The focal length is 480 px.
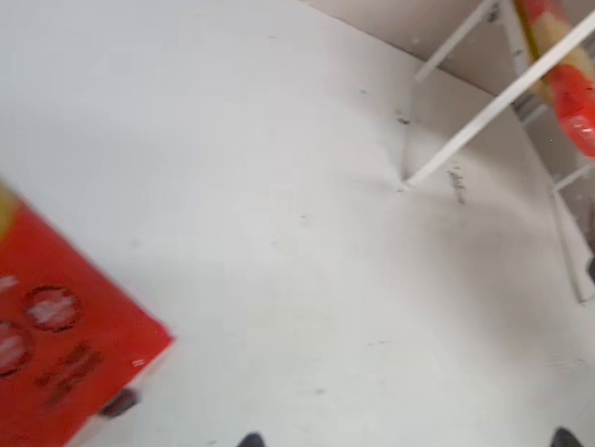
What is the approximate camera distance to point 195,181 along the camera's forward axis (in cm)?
34.4

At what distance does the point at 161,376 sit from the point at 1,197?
0.107 meters

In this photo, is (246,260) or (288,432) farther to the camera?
(246,260)

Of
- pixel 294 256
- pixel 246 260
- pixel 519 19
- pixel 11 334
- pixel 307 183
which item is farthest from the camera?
pixel 519 19

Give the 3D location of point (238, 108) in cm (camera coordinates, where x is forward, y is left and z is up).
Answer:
(40.4, 4.4, 8.8)

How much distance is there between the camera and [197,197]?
0.338 m

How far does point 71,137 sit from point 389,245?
24.1cm

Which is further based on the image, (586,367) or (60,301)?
(586,367)

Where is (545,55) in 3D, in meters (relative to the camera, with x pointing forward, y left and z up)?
(0.354, -0.202, 0.128)

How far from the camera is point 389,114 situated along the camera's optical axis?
1.752 ft

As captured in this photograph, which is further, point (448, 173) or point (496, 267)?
point (448, 173)

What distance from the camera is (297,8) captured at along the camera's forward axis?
1.773 feet

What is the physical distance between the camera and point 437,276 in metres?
0.430

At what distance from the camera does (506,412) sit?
0.387 metres

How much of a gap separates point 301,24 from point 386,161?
0.175 m

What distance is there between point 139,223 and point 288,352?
0.368ft

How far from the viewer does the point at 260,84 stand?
0.434 m

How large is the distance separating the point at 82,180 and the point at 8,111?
5.1 cm

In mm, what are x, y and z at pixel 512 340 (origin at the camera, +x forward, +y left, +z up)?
(440, -205, -104)

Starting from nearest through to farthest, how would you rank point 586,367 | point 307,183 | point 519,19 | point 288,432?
point 288,432 < point 307,183 < point 519,19 < point 586,367

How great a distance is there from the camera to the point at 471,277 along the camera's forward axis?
0.458 metres

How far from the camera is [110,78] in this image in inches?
13.86

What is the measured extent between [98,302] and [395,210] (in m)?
0.270
